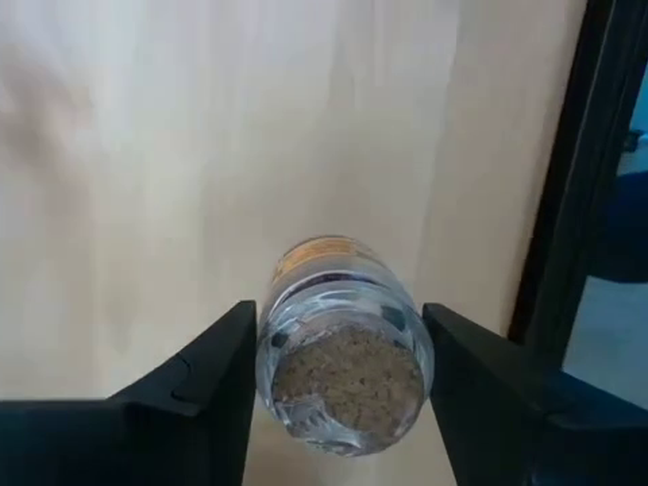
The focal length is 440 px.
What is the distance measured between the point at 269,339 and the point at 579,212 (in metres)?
0.16

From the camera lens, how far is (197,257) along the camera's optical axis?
0.19m

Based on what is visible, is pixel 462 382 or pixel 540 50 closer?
pixel 462 382

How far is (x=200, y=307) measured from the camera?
19.2 centimetres

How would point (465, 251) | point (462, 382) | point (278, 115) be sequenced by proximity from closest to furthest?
point (462, 382) → point (278, 115) → point (465, 251)

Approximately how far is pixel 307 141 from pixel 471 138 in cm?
6.8

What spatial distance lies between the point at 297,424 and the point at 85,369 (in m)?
0.15

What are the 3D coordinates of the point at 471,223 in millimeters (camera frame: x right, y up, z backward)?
(63, 8, -195)

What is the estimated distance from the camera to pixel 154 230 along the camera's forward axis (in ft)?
0.60

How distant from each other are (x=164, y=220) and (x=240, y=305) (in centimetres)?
9.8

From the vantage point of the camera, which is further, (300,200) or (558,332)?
(558,332)

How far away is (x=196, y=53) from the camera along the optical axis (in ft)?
0.55

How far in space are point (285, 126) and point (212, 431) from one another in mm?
136

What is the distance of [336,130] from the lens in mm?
180

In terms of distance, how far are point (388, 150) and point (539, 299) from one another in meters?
0.10

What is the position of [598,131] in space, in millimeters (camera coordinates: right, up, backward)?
(110, 45, -185)

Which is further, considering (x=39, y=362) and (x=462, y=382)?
(x=39, y=362)

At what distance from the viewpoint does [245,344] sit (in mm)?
81

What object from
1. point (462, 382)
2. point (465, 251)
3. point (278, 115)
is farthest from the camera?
point (465, 251)

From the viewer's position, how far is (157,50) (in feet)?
0.54

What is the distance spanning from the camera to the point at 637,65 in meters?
0.18

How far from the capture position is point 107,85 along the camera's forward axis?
6.58 inches

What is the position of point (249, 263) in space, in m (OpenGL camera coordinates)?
(-0.033, -0.009, -0.190)
